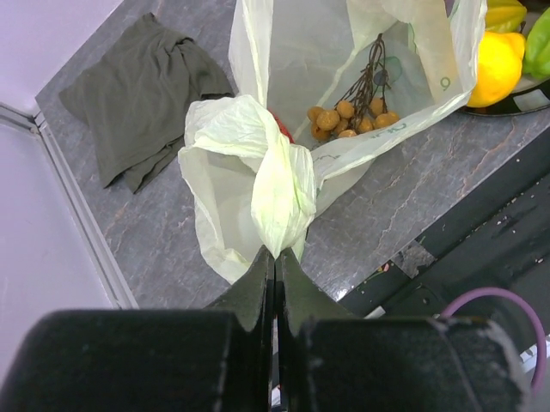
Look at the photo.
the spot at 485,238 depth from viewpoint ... 0.357 m
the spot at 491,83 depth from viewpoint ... 0.329 m
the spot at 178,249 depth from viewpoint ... 0.492 m
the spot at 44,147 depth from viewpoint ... 0.694 m
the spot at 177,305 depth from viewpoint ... 0.472 m
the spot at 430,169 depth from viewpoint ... 0.394 m
